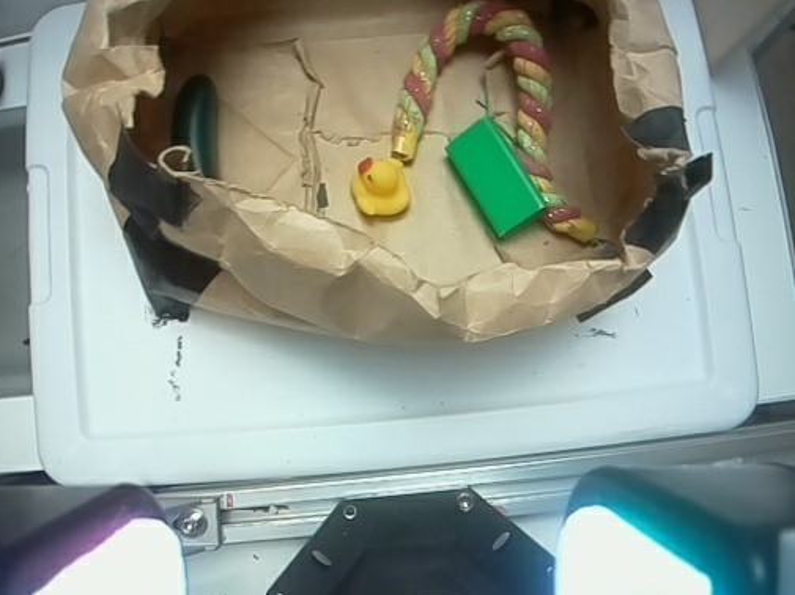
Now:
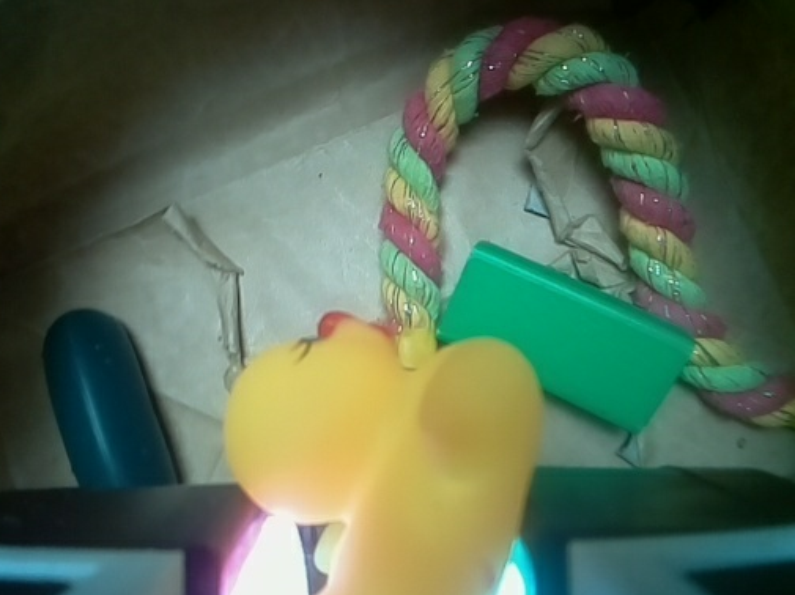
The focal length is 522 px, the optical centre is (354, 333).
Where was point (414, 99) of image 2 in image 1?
[438, 24]
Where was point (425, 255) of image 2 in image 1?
[422, 100]
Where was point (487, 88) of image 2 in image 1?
[473, 29]
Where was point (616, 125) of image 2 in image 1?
[525, 62]
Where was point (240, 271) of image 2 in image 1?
[322, 85]
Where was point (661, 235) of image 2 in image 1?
[533, 123]
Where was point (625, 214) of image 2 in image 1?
[520, 110]
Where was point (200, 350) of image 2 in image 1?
[289, 117]
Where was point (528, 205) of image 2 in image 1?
[478, 98]
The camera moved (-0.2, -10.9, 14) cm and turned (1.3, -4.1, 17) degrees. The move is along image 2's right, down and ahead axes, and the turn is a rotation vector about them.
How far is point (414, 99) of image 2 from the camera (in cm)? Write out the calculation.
In image 1: (438, 24)
Lens distortion: too large to triangulate
Estimated depth ≈ 14.5 cm
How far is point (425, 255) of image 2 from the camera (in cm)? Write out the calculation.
In image 1: (422, 100)
Lens distortion: small
Corrected for the turn = (422, 100) rotated by (-1.3, 4.1, -17) degrees = (389, 97)
Disparity in y = 97 − 255 = -158 px
Pixels from centre = 97 − 333 = -236 px
Depth = (focal length × move down − pixels from centre × move ahead) / disparity = (522 × (-10.9) − (-236) × 14) / (-158) = (-5689.8 − (-3304)) / (-158) = -2385.8 / (-158) = 15.1 cm
